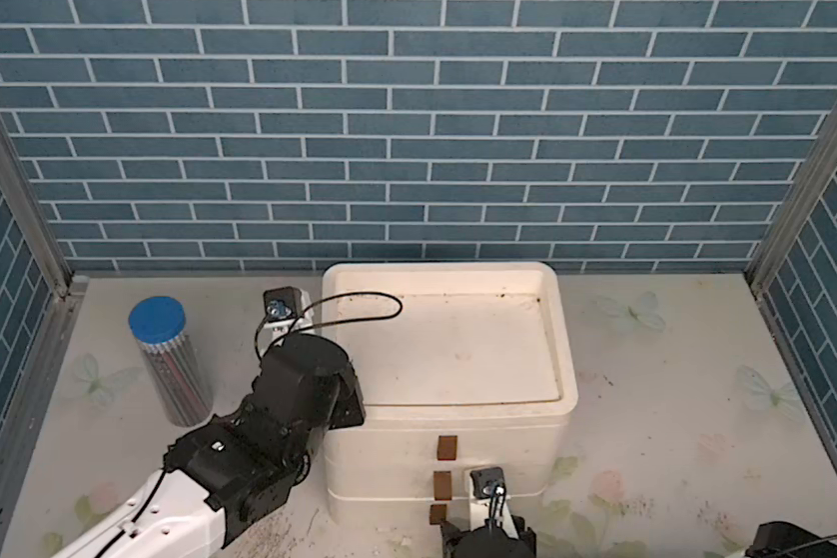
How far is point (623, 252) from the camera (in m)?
1.251
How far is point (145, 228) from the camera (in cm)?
119.6
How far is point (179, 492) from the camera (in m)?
0.531
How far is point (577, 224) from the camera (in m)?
1.201
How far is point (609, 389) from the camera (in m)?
1.100
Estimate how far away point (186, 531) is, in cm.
50.8
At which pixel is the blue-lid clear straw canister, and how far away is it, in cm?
(159, 321), 90.3 cm
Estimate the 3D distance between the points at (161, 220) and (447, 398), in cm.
64.6
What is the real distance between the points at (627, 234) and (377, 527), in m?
0.647
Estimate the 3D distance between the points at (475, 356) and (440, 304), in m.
0.087
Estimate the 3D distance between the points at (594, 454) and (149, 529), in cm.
69.0
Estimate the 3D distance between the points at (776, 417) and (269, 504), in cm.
83.6
